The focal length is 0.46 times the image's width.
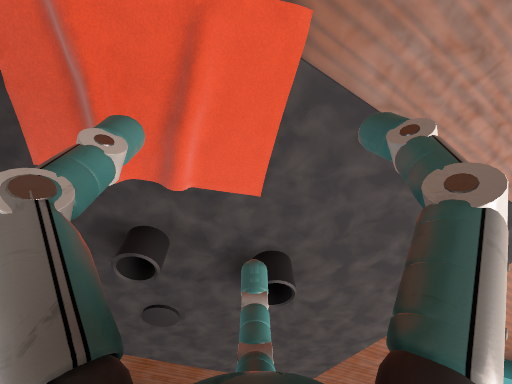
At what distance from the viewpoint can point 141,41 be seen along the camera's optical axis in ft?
0.698

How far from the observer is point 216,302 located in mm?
448

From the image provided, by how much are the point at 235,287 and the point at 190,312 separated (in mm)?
115

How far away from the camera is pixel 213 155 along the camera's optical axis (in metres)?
0.278

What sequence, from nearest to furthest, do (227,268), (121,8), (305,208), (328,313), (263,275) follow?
1. (263,275)
2. (121,8)
3. (305,208)
4. (227,268)
5. (328,313)

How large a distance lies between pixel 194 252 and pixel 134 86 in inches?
9.27

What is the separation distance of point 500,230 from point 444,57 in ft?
0.843

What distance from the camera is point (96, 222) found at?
0.329m

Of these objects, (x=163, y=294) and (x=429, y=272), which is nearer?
(x=429, y=272)

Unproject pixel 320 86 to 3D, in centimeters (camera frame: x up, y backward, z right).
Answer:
(10.3, -24.0, 6.3)

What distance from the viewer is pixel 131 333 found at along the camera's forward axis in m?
0.500

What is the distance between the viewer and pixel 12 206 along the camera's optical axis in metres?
0.057

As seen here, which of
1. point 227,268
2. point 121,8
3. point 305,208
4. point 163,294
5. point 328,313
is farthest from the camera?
point 328,313

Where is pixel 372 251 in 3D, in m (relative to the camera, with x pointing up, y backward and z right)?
(-0.093, -0.383, 0.181)

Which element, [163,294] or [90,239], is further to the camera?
[163,294]

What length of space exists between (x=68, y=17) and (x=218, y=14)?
4.56 inches

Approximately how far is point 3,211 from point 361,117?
0.910 ft

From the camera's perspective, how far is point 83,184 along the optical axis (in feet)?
0.244

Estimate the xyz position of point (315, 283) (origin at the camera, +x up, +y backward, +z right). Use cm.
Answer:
(-15.8, -42.5, 10.3)

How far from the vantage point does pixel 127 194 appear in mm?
305

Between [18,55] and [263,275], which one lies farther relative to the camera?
[18,55]

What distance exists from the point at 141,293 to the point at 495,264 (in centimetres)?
47.4

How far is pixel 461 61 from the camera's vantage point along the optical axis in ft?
0.777
